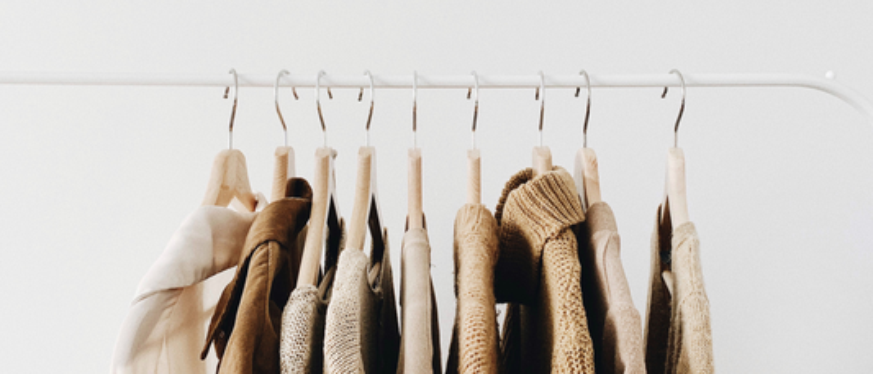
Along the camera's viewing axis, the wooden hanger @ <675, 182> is 77.6 centimeters out.
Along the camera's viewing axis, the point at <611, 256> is 69.6 centimeters out.
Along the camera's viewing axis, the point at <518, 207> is 71.5 centimeters out.
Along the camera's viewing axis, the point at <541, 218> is 68.8 centimeters out.
